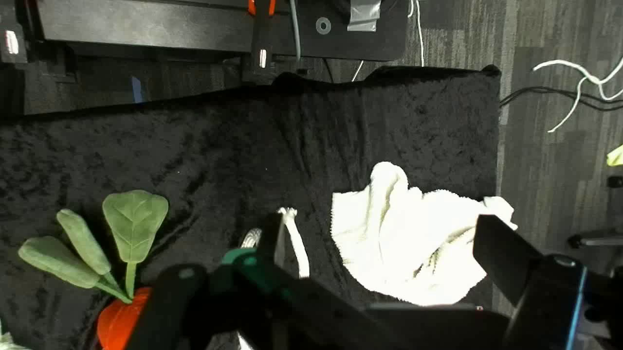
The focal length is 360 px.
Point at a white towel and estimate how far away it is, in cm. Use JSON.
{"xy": [414, 243], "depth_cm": 48.3}
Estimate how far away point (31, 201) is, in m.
0.379
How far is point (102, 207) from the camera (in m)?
0.390
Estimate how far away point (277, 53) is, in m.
0.422
